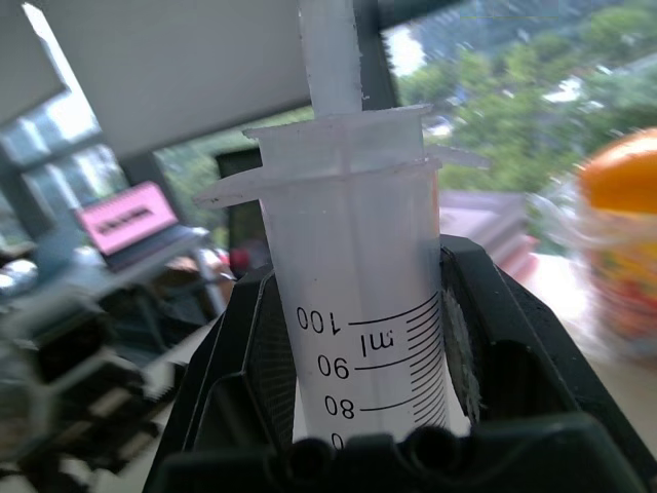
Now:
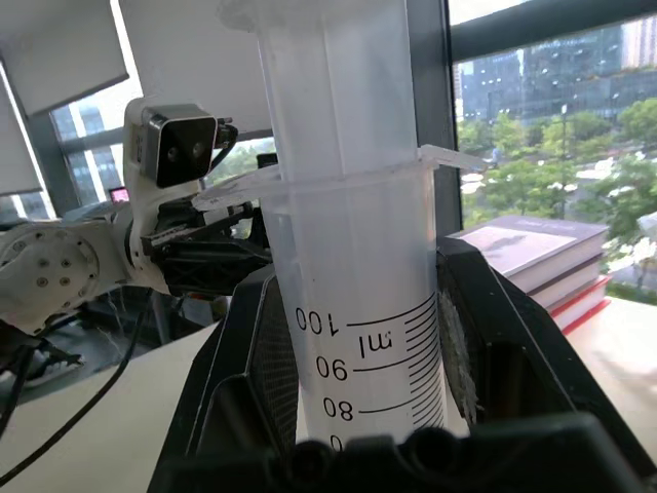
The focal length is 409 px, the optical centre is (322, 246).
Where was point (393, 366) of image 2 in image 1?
moved
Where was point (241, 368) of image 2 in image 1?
on the gripper
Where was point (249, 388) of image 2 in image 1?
on the gripper
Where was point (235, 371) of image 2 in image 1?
on the gripper
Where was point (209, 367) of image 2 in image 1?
on the gripper
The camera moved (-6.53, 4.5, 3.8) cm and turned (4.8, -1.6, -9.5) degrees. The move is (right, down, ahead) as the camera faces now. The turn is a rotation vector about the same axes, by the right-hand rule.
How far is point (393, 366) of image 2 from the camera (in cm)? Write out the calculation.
In image 1: it moved, so can't triangulate
Depth ≈ 8.3 cm
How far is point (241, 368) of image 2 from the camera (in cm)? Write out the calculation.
In image 1: it moves with the camera, so can't triangulate
Depth ≈ 6.5 cm
